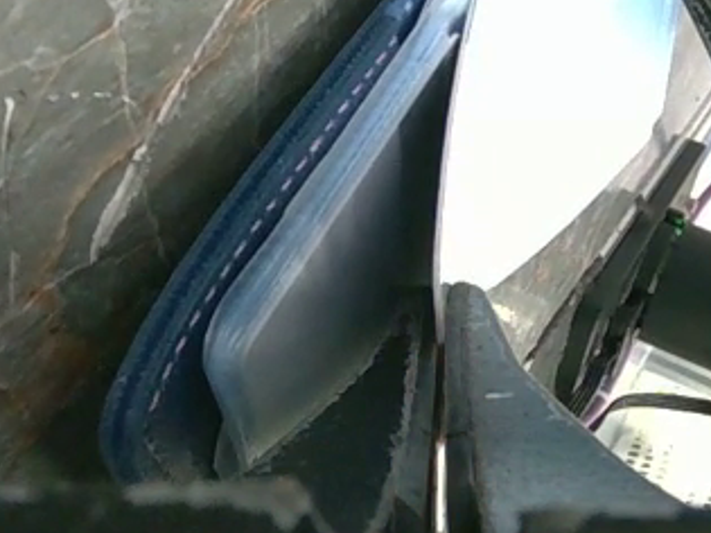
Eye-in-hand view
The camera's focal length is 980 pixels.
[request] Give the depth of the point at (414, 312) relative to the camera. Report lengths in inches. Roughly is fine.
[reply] The depth is 5 inches.
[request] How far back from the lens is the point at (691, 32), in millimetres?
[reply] The camera is 380 millimetres from the point at (691, 32).
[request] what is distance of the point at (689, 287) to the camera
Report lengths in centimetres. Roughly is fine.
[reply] Close to 43 centimetres.
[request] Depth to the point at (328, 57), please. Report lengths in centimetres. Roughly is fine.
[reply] Estimated at 12 centimetres.
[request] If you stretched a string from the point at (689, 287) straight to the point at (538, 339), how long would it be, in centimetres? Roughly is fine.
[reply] I get 13 centimetres.
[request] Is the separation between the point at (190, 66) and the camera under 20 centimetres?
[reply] Yes
